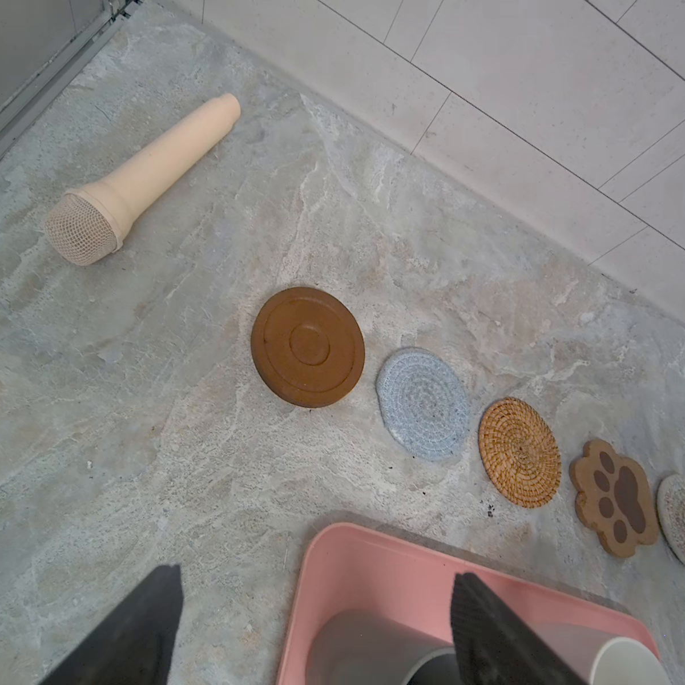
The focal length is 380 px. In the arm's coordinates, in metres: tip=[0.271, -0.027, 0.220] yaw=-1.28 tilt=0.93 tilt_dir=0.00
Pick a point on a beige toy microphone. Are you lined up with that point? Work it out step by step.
Beige toy microphone: pixel (93, 215)
Going straight down, the gripper lands at: (213, 550)
Gap right in the picture: about -0.115 m
Gap up in the picture: about 0.213 m
Picture right, in the arm's axes = (cos(yaw), sin(yaw)) = (cos(-1.28), sin(-1.28)) = (0.287, -0.958)
Picture up, in the arm's axes = (-sin(yaw), cos(yaw)) = (0.958, 0.287)
Move = gap right * picture right + gap up * picture up = -0.115 * (0.287, -0.958) + 0.213 * (0.958, 0.287) = (0.171, 0.171) m
Target = tip + move = (0.271, -0.027) + (0.171, 0.171) = (0.442, 0.144) m
Distance to move = sqrt(0.171^2 + 0.171^2) = 0.242 m
Lined up (within 0.02 m)? 0.242 >= 0.02, so no
